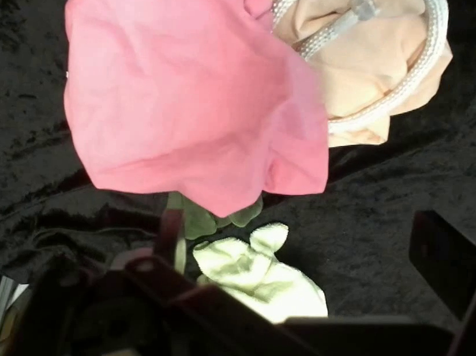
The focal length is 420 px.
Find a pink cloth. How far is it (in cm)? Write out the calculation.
Pixel: (195, 112)
Edge pixels: (66, 86), (318, 86)
Apparent size = 318 - 66 = 252 px
Physical size ~ 22.0 cm
Distance from the camera = focal length * physical size / apparent size = 420 * 22.0 / 252 = 36.7 cm
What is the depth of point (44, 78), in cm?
43.5
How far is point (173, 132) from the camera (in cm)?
38.0
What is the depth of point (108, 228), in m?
0.49
